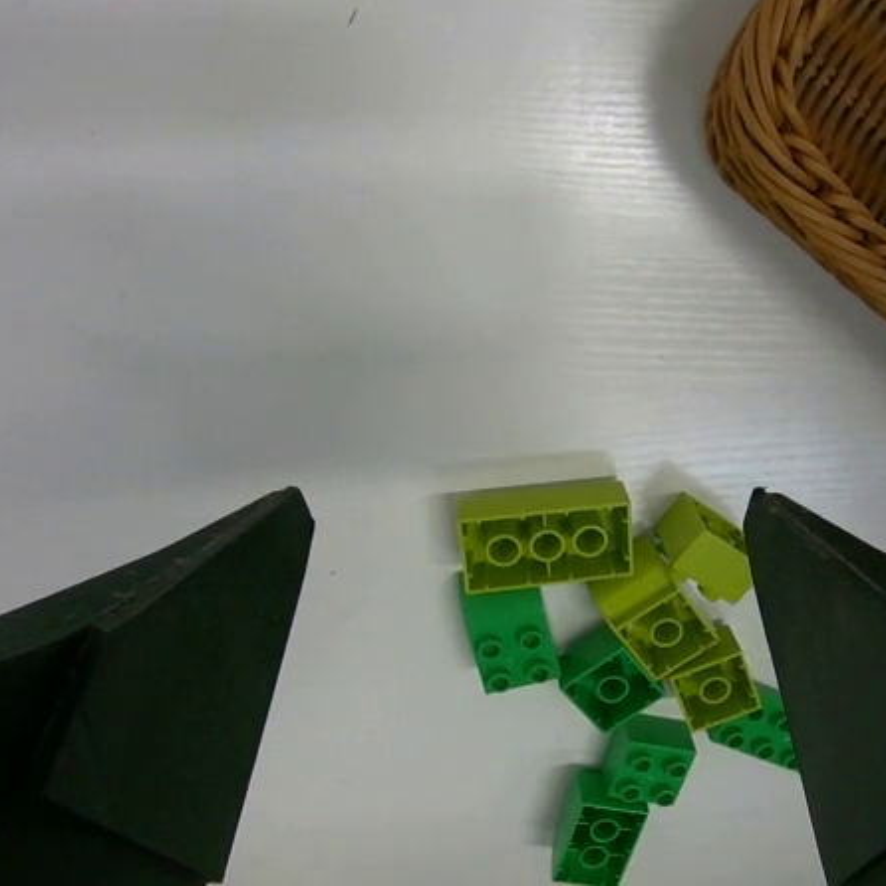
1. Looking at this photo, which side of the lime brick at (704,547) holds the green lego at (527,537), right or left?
left
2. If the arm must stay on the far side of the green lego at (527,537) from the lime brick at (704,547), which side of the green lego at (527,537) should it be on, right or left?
left
